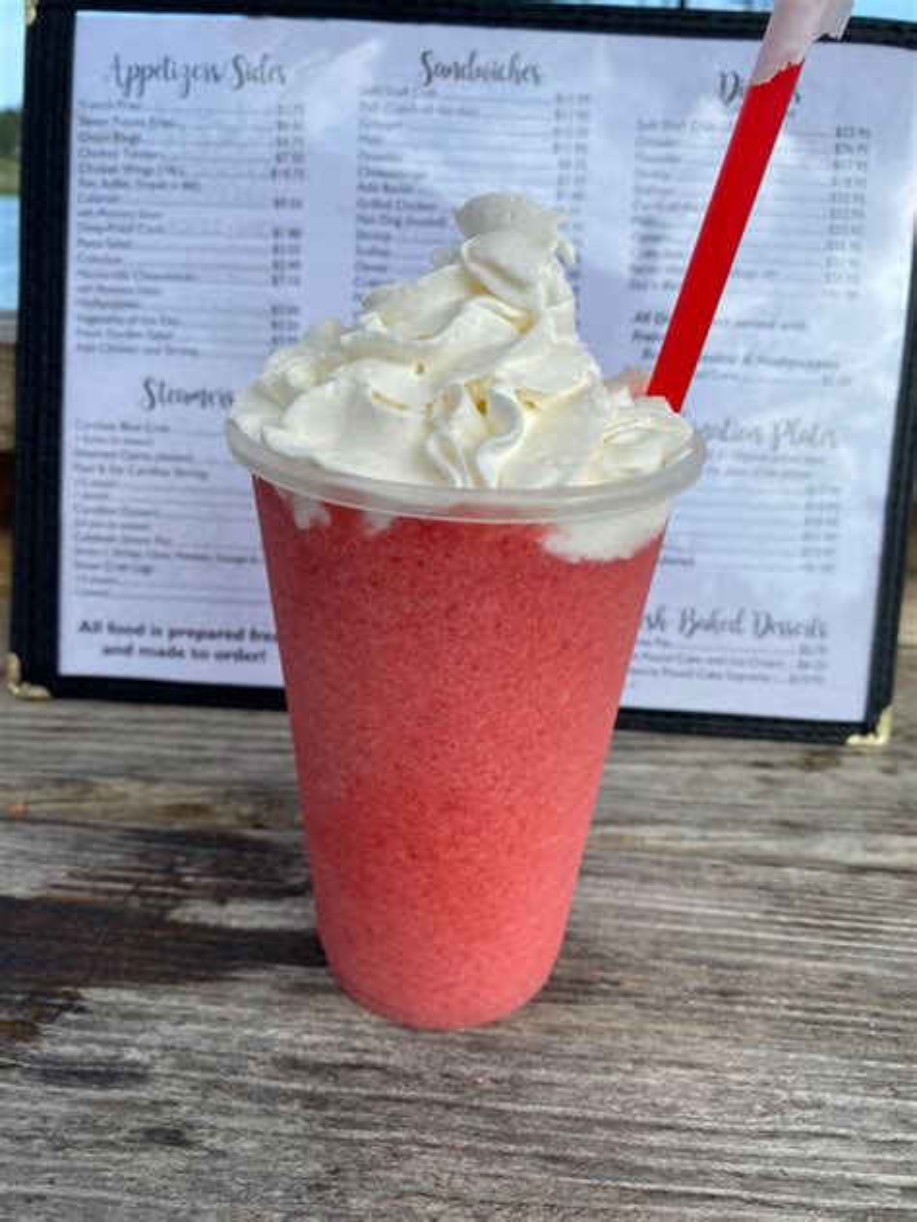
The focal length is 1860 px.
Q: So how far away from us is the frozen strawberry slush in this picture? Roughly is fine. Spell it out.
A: Three hundred ninety millimetres
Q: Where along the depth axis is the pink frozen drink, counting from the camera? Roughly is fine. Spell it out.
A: Three hundred seventy-six millimetres
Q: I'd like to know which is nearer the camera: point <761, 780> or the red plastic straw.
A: The red plastic straw
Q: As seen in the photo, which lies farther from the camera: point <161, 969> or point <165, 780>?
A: Point <165, 780>
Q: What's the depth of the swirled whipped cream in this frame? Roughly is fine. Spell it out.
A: Three hundred eighty-three millimetres
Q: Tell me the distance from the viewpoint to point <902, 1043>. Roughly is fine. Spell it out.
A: Four hundred eleven millimetres
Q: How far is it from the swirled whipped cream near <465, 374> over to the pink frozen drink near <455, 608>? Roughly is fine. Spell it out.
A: Forty-nine millimetres
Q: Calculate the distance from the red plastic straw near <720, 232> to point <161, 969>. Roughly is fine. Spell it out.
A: Two hundred seven millimetres
